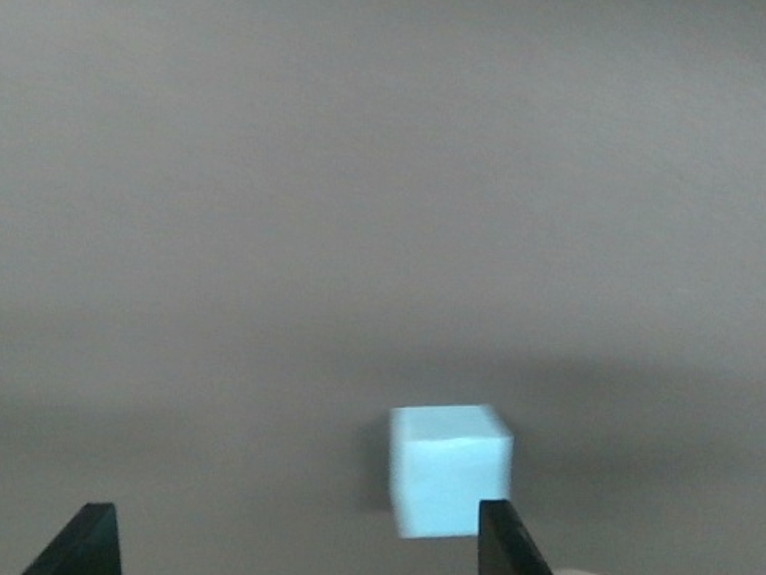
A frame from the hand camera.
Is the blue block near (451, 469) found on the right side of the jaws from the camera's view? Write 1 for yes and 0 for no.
1
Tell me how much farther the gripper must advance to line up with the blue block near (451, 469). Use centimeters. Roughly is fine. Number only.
19
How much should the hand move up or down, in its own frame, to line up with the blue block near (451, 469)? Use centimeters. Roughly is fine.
5 down
